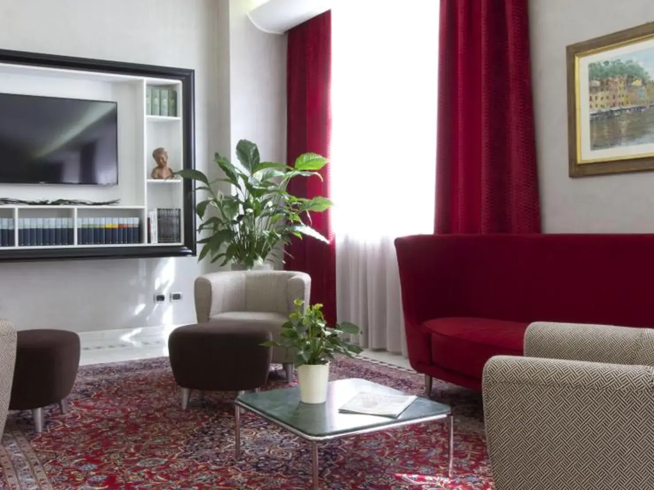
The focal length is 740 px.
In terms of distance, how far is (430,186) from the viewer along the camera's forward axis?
5.17 m

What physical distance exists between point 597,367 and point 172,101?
5062 millimetres

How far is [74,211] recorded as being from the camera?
5786 mm

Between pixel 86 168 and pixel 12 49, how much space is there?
110 cm

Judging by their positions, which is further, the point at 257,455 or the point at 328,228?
the point at 328,228

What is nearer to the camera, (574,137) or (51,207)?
(574,137)

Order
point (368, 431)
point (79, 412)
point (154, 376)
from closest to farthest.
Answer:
point (368, 431) < point (79, 412) < point (154, 376)

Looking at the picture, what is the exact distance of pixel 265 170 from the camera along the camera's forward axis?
20.7ft

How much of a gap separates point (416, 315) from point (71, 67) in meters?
3.36

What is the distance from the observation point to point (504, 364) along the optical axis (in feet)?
5.69

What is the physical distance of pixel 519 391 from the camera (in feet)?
5.61

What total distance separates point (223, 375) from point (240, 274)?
126cm

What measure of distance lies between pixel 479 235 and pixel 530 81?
3.23 feet

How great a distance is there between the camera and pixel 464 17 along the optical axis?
15.5ft

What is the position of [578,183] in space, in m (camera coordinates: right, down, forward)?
(1.40, -0.35, 4.19)

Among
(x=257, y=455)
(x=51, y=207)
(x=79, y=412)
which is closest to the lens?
(x=257, y=455)

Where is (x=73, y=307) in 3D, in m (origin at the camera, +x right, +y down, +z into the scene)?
(-2.07, 0.51, 5.96)

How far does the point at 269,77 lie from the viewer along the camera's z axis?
6.58m

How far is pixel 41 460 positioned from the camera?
307 centimetres

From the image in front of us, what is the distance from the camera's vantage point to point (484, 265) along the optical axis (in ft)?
13.7

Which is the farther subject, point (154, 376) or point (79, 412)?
point (154, 376)

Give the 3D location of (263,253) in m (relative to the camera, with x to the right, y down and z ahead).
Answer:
(-0.48, 0.06, 5.54)

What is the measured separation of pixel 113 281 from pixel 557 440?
4989 millimetres
